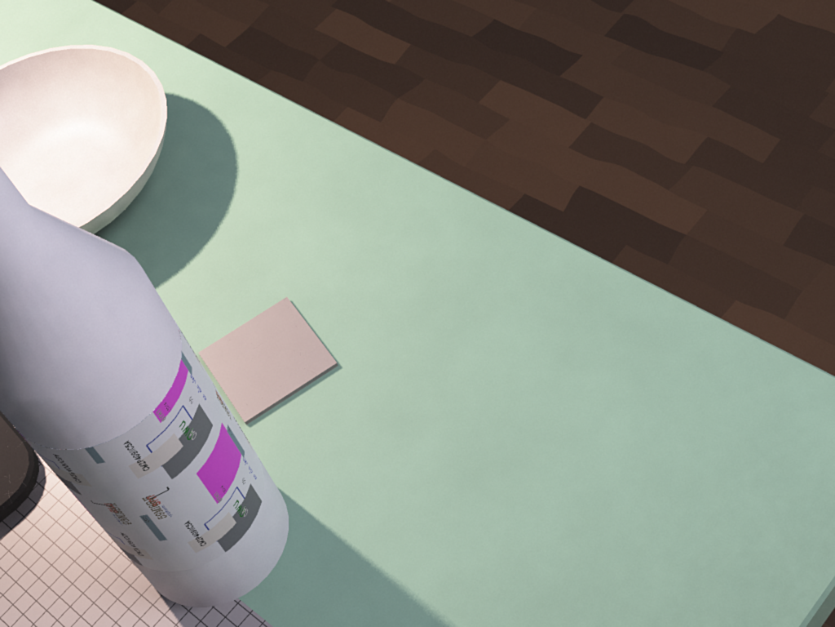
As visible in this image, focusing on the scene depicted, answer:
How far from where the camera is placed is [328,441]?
68.0 cm

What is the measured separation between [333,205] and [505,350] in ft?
0.495

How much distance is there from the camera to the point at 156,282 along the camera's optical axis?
769 millimetres

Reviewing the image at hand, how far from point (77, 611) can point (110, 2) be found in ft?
5.106

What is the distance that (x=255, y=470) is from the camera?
615 mm

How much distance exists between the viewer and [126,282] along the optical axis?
50.3 centimetres

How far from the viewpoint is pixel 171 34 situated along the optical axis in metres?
1.970

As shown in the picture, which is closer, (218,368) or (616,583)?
(616,583)

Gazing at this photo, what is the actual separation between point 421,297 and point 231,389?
113mm

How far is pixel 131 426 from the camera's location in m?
0.521

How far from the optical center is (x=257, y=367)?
2.341 feet

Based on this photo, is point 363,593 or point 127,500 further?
point 363,593

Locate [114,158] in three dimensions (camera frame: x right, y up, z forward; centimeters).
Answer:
(-18.8, 9.6, 83.1)

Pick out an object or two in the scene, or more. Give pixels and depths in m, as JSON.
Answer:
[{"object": "bowl", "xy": [81, 131], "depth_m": 0.853}]

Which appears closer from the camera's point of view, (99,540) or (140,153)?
(99,540)

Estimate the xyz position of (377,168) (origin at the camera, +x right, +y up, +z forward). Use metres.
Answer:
(-0.023, 0.085, 0.784)

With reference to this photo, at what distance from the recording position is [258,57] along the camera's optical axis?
189.9 centimetres

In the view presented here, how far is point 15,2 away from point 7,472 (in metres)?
0.404
